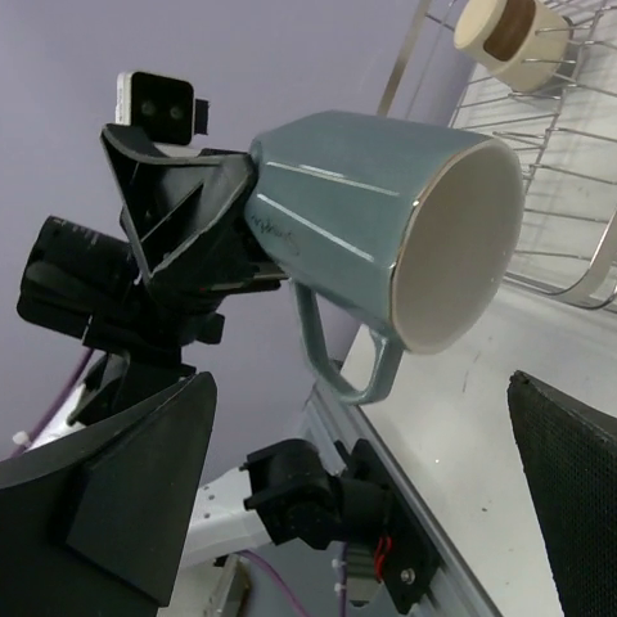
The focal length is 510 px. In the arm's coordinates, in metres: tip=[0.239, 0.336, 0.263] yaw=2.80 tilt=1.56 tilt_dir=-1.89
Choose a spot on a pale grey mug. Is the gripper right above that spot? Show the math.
Pale grey mug: at (388, 217)
Spot straight below the gripper: right of the picture
Offset right in the picture ≈ 0.025 m, after correcting for the viewing angle (in raw pixels, the point is left of the landing spot)
Offset up in the picture ≈ 0.042 m
Picture right, in the arm's axes = (cos(yaw), sin(yaw)) = (cos(2.80), sin(2.80)) = (-0.942, 0.335)
Picture up, in the arm's axes = (-sin(yaw), cos(yaw)) = (-0.335, -0.942)
Move = offset right × picture right + offset up × picture up = 0.025 × (-0.942, 0.335) + 0.042 × (-0.335, -0.942) = (-0.038, -0.031) m
Goal = tip + move = (0.239, 0.336) + (-0.038, -0.031) = (0.201, 0.305) m
Length of the move = √((-0.038)² + (-0.031)²) = 0.049 m
Lined up (within 0.02 m)? 0.049 ≥ 0.02, so no
